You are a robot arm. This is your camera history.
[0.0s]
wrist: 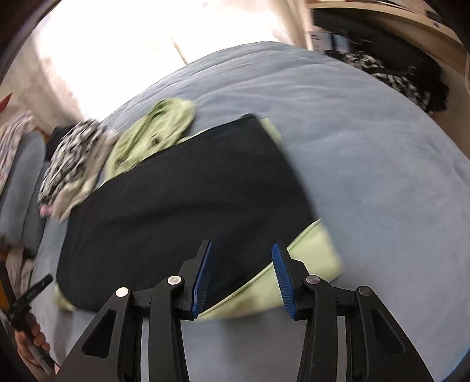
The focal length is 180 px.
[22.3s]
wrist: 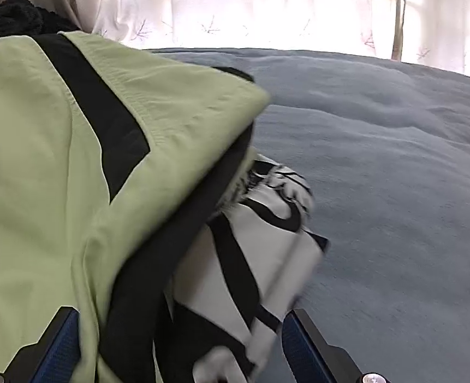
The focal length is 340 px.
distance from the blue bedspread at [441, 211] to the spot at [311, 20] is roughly 979 millimeters
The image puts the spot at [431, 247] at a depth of 259 millimeters.
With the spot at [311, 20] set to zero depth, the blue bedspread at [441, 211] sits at -765 millimeters.
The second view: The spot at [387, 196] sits 305 millimeters from the camera.
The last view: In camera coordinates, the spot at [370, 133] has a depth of 386 millimeters.
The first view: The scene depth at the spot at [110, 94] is 1210 millimeters.
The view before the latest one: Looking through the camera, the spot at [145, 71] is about 1166 millimeters away.
